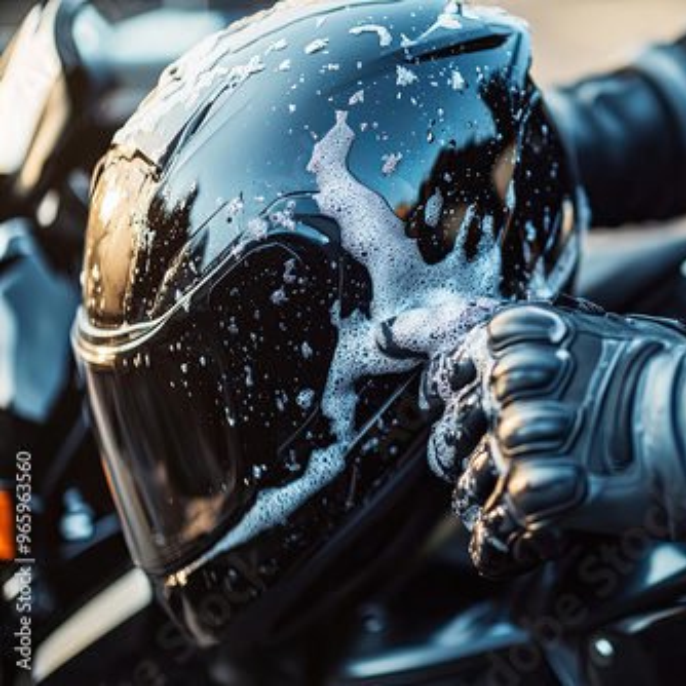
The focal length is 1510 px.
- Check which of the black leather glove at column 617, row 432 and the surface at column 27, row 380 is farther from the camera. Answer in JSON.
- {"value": "surface at column 27, row 380"}
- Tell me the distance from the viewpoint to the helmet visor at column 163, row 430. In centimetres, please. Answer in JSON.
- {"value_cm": 80.1}
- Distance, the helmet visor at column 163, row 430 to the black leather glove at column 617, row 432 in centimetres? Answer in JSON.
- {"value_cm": 26.0}
